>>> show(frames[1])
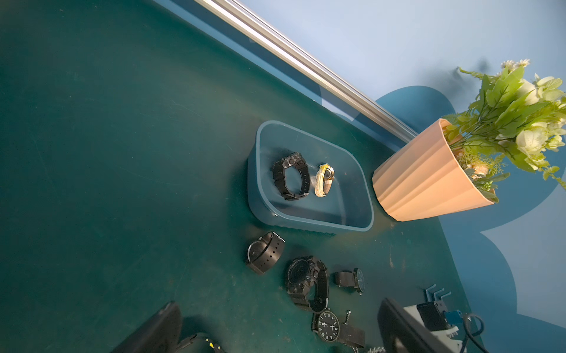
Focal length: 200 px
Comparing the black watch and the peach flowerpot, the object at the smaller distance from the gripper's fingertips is the black watch.
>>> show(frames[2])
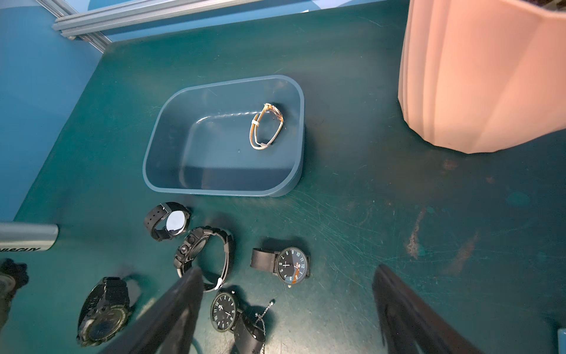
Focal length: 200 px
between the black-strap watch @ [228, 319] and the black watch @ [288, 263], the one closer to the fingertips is the black watch.
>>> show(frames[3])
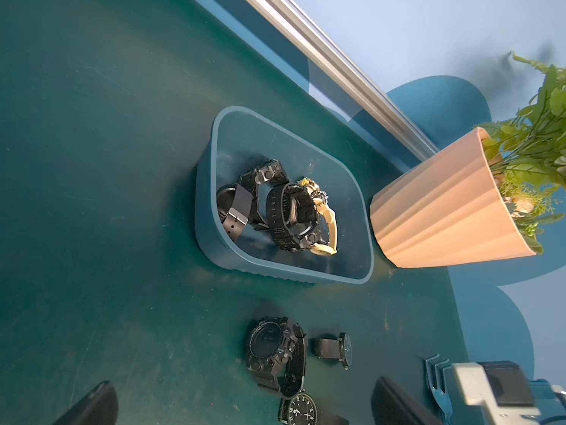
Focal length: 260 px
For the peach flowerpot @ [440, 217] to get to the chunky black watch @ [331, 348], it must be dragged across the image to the left.
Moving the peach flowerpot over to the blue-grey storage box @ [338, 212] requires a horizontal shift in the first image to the left.
